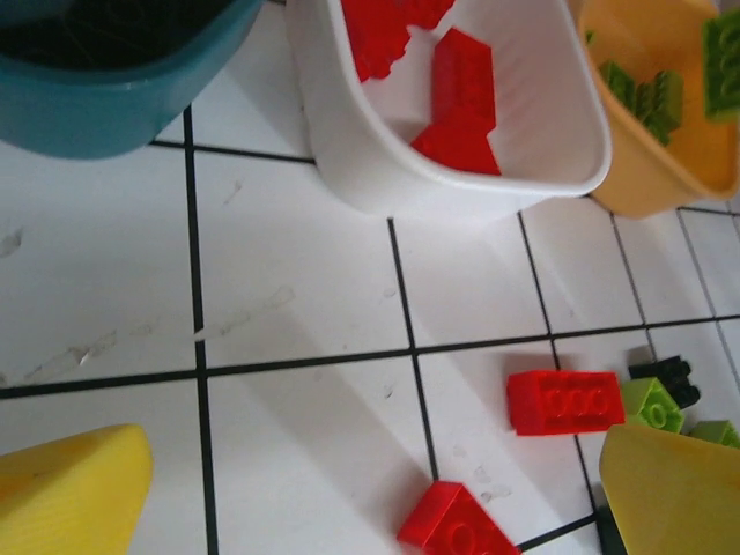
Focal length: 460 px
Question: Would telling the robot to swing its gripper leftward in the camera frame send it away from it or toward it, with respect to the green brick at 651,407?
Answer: away from it

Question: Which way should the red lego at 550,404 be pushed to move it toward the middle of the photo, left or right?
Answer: left

